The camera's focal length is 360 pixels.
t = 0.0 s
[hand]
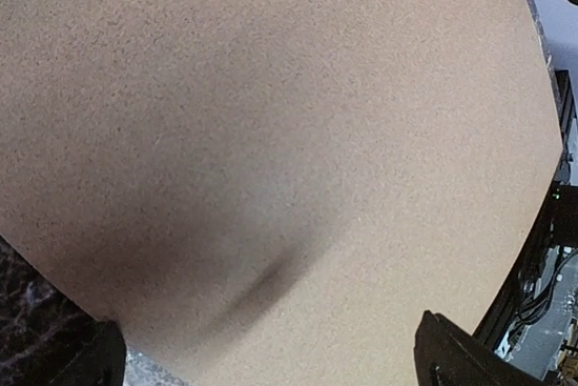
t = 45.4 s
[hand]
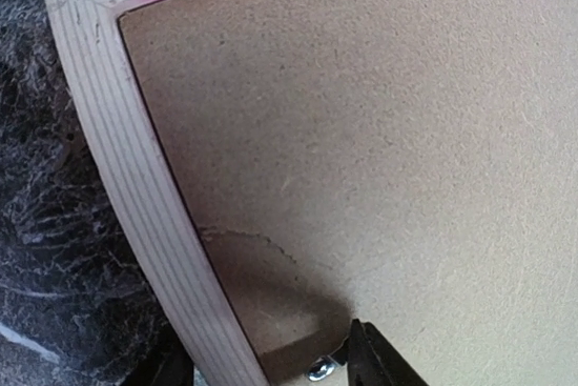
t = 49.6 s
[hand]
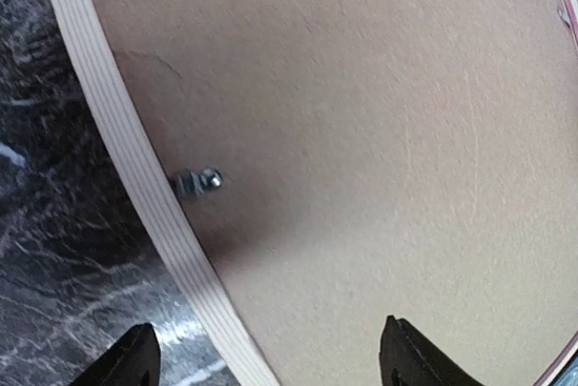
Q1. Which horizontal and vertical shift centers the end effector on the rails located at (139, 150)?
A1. 5.0cm left; 3.3cm up

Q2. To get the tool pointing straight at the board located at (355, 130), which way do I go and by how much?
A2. 3.9cm right; 3.1cm up

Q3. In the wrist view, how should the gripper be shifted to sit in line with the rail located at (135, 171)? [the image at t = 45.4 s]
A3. 3.3cm left; 4.9cm up

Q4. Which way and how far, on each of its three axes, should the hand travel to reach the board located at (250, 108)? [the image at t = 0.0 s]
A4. 0.6cm left; 5.3cm up; 4.7cm forward

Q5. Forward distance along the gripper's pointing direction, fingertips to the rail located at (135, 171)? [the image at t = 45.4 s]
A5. 1.0cm

